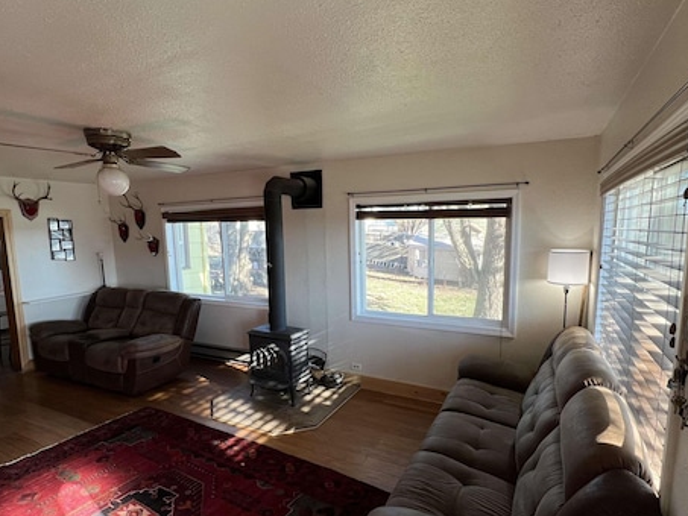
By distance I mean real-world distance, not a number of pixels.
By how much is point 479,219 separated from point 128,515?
3.28 m

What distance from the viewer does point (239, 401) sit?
142 inches

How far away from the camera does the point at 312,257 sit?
162 inches

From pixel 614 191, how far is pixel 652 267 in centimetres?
99

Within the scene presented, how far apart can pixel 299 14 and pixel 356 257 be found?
2735 mm

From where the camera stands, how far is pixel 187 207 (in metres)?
4.85

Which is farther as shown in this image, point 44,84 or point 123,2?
point 44,84

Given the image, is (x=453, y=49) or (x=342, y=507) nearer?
(x=453, y=49)

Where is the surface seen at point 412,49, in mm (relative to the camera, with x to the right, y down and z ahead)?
(262, -787, 1506)

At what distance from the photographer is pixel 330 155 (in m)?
3.63

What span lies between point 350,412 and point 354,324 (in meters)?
0.92

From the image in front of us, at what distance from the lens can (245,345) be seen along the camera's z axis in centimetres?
475

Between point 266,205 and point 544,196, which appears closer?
point 544,196

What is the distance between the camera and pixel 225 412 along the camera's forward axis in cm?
339

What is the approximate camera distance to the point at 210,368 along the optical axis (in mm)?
4623

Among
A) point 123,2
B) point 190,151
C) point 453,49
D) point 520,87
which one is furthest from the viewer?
point 190,151

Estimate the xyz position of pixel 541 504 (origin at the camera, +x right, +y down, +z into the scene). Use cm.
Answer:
(72, 90, 133)

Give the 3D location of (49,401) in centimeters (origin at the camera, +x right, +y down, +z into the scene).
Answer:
(-288, 142, 367)

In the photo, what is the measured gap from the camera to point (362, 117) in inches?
93.6

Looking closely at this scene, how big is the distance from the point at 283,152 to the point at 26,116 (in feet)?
5.76

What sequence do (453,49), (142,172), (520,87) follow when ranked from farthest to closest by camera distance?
(142,172) > (520,87) > (453,49)

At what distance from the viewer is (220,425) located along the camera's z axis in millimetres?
3140

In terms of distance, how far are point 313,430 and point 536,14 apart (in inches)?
116
